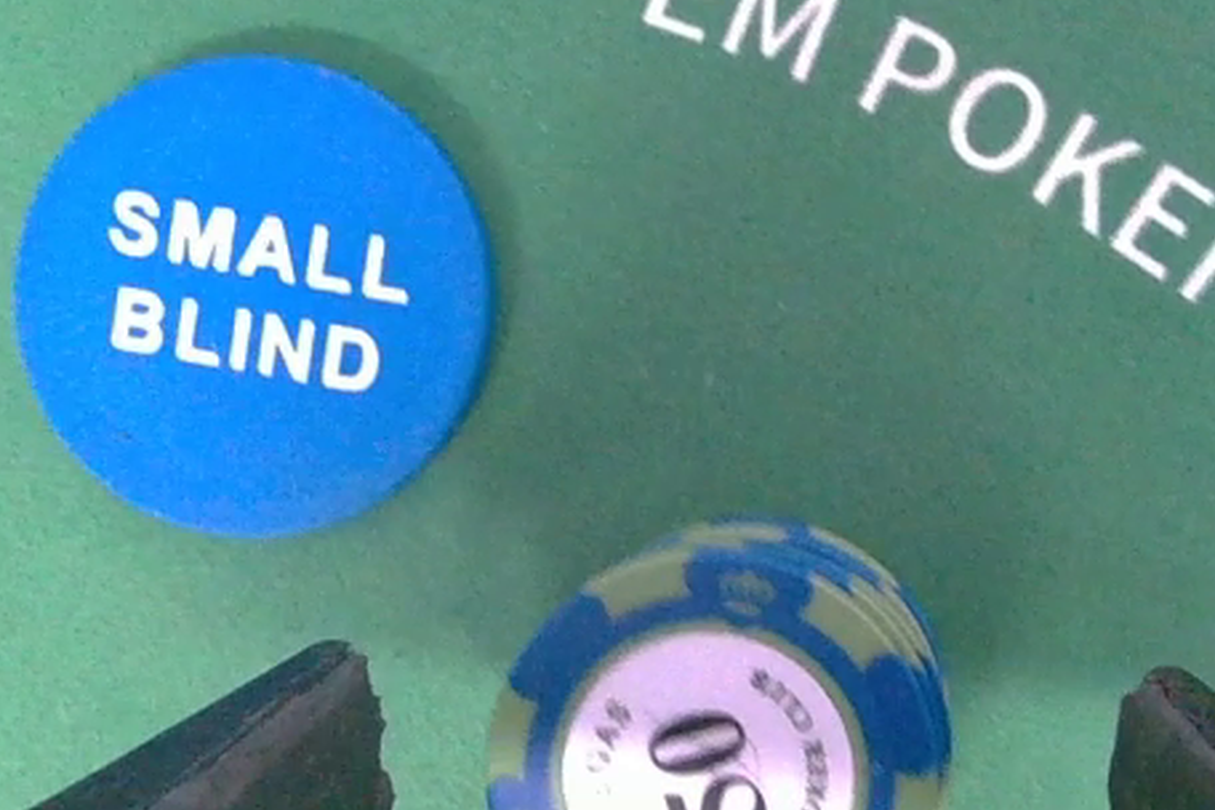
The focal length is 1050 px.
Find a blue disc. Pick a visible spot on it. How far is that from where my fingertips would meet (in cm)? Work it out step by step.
Where the fingertips would meet: at (759, 714), depth ~ 9.5 cm
Blue disc: at (257, 259), depth ~ 10.4 cm
Ahead = object depth - fingertip depth = 10.4 - 9.5 = 0.9 cm
Right of the fingertips ~ -5.0 cm
Down from the fingertips ~ -4.2 cm
Distance = sqrt(ahead**2 + right**2 + down**2) = sqrt(0.9**2 + (-5.0)**2 + (-4.2)**2) = 6.6 cm
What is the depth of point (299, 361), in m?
0.10
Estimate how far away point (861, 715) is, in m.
0.09
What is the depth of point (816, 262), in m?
0.11
